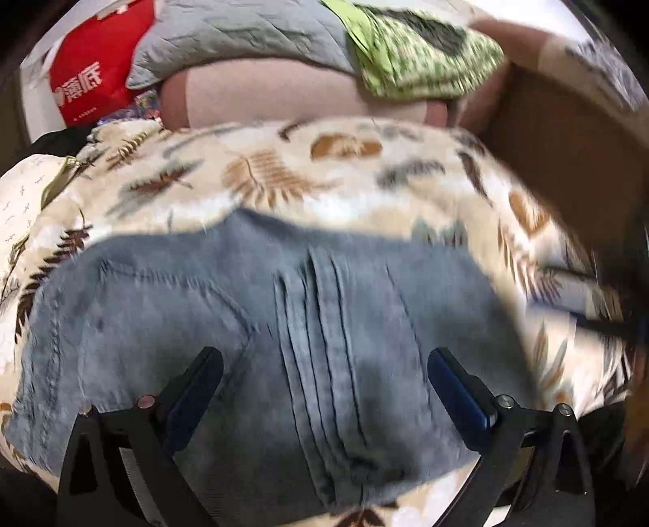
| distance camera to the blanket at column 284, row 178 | 30.1 centimeters |
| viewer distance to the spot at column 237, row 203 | 26.1 centimeters |
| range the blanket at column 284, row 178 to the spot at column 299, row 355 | 23.5 centimeters |
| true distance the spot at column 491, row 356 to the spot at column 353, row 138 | 42.7 centimeters |
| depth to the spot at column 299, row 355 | 14.9 centimeters |
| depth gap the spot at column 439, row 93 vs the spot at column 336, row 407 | 33.3 centimeters |
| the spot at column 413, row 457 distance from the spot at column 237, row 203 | 28.6 centimeters |
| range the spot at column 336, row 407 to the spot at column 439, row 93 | 71.7 centimeters |
